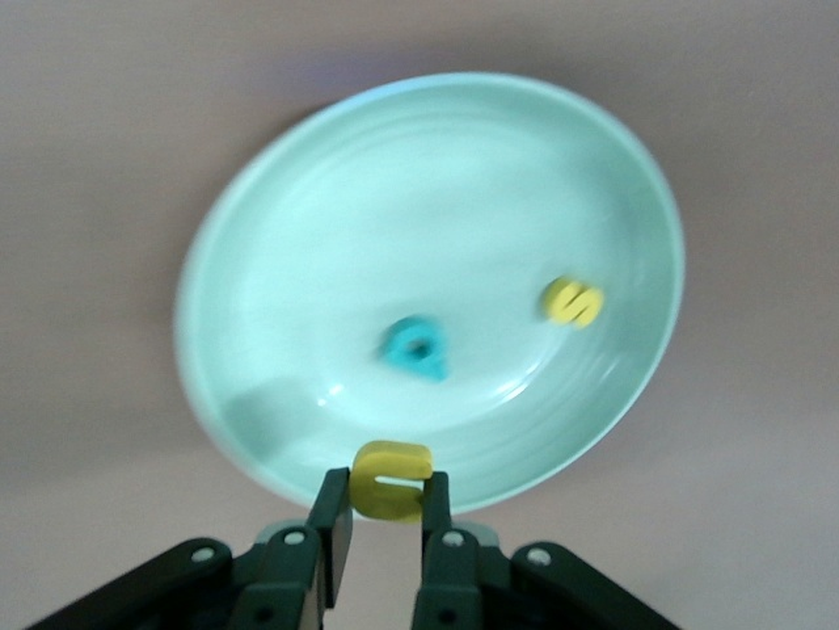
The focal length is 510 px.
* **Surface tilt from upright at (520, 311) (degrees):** 89
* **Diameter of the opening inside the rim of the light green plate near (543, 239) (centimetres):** 18.8
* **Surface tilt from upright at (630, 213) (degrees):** 56
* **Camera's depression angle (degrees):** 59
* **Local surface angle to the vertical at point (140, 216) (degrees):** 90
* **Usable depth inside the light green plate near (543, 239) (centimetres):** 2.0
